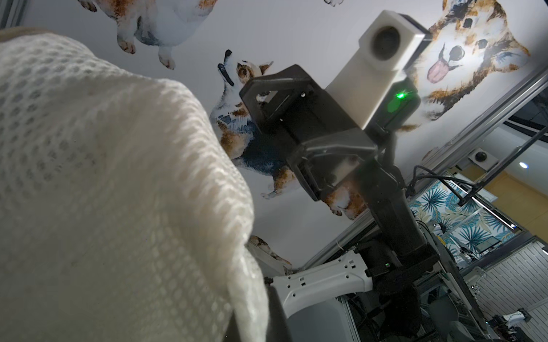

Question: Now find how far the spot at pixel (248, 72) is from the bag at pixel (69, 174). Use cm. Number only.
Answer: 56.1

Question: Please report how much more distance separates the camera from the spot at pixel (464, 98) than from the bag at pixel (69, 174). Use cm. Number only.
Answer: 54.0

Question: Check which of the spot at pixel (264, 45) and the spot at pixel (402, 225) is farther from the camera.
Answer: spot at pixel (264, 45)

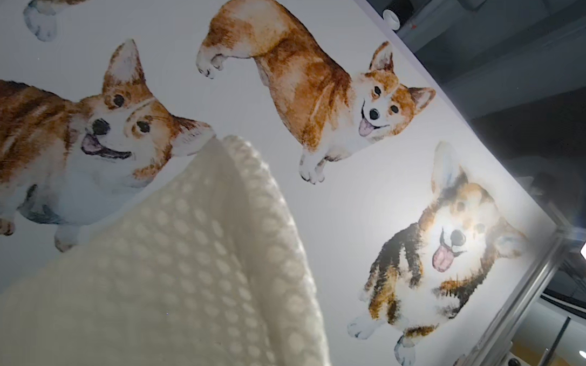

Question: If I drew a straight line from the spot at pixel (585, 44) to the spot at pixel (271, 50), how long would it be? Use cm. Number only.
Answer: 202.8

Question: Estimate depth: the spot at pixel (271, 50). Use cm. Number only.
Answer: 68.2

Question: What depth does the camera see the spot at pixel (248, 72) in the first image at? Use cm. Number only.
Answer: 60.9

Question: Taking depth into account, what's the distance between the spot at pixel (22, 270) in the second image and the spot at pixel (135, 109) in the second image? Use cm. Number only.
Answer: 29.4

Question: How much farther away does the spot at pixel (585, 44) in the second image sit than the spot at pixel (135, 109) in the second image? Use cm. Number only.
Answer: 114.9

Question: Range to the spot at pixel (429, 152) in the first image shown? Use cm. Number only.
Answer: 70.1

